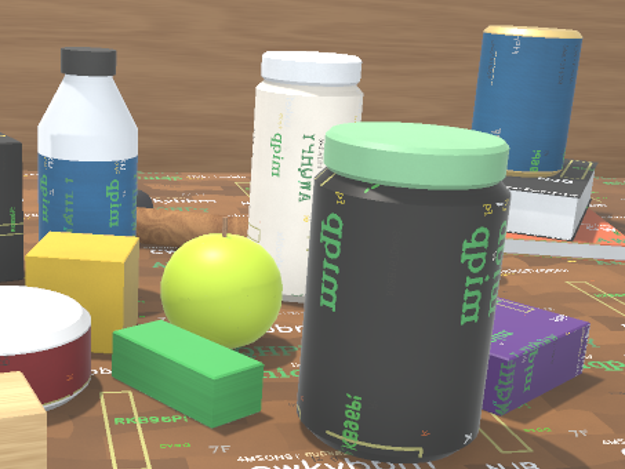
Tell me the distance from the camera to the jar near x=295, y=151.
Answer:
56.3 cm
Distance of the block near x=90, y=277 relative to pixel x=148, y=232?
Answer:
20.3 cm
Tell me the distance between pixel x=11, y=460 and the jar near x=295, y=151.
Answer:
27.9 cm
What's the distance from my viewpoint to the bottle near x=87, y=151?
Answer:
52.8 cm
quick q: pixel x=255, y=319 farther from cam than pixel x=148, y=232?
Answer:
no
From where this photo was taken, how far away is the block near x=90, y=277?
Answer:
47.6 cm
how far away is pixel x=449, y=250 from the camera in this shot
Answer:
37.1 cm
